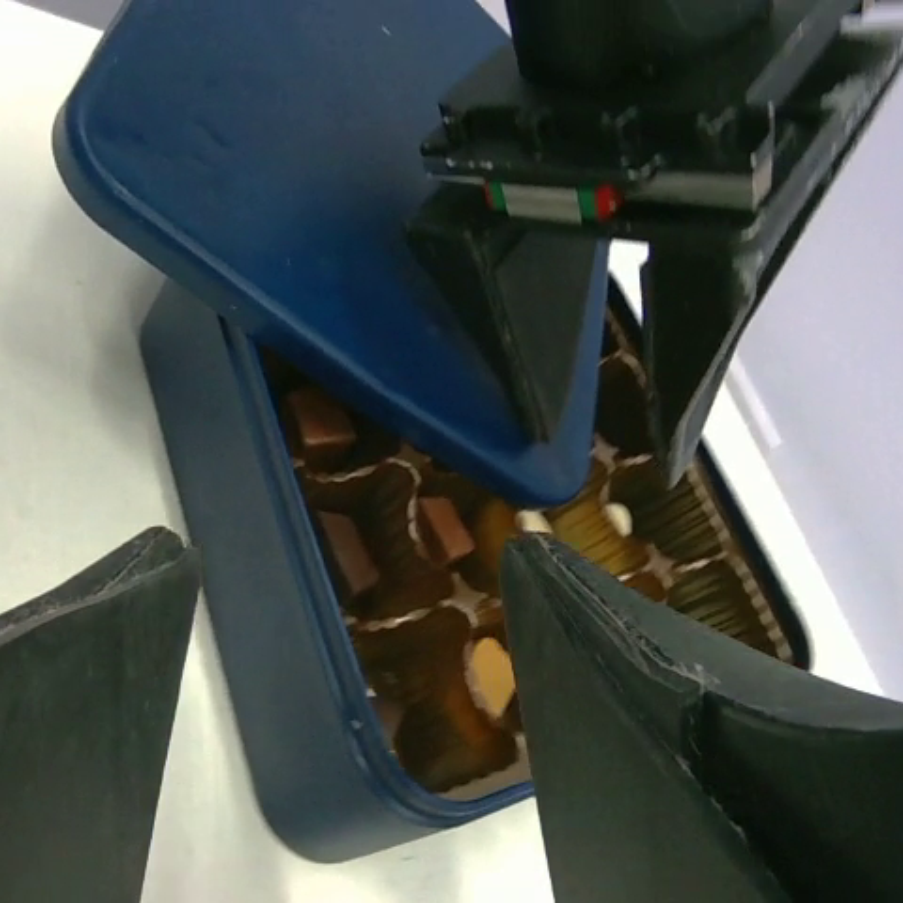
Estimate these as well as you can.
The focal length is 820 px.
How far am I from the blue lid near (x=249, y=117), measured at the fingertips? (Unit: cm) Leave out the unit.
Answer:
12.5
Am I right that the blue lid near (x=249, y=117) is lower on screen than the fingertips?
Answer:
no
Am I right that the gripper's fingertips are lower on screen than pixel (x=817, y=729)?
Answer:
no
